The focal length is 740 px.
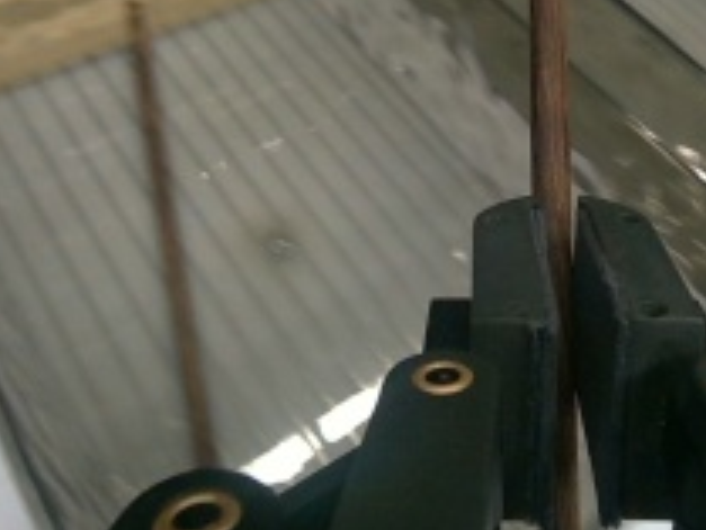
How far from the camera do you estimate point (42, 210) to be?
0.26m

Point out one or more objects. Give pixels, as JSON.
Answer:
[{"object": "brown chopstick", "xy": [548, 11]}]

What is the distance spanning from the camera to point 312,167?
0.873 ft

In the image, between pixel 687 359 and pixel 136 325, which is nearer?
pixel 687 359

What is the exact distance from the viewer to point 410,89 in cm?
27.6

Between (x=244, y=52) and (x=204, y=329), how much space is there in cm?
11.9

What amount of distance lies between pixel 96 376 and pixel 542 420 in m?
0.18

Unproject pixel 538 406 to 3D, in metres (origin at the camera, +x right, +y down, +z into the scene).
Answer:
(0.020, 0.015, 0.076)

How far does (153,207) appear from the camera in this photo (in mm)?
259

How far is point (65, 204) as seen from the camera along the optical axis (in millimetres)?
261

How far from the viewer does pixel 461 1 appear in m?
0.22

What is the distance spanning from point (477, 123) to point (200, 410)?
0.411ft

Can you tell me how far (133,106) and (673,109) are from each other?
0.19m

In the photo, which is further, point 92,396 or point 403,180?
point 403,180

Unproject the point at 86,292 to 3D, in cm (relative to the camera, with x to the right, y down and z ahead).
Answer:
(-8.0, 0.8, 24.4)

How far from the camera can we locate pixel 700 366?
67 millimetres

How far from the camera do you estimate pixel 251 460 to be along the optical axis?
21.5 centimetres

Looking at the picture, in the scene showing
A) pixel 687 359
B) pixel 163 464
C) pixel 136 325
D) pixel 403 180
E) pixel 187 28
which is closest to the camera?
pixel 687 359
